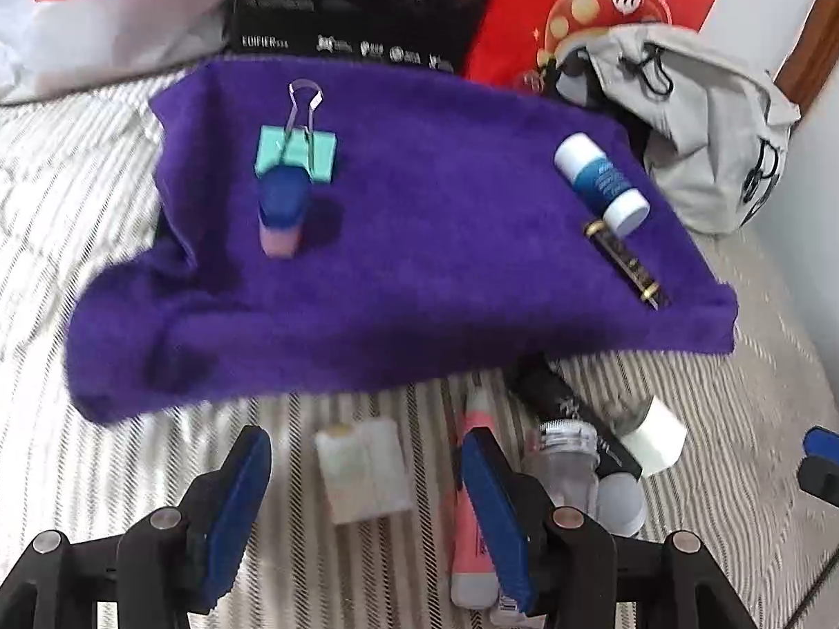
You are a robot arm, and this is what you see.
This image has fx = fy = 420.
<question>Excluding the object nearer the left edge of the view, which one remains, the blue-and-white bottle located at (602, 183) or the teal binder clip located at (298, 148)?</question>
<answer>the blue-and-white bottle</answer>
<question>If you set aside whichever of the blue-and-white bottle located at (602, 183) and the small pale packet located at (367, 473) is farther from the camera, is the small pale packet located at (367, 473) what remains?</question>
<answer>yes</answer>
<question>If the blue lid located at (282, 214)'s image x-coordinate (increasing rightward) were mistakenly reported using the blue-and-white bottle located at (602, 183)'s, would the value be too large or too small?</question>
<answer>too large</answer>
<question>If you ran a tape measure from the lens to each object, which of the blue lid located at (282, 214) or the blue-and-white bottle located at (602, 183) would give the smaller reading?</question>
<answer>the blue lid</answer>
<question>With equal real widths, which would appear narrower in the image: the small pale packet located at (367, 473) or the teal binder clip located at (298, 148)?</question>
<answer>the teal binder clip</answer>
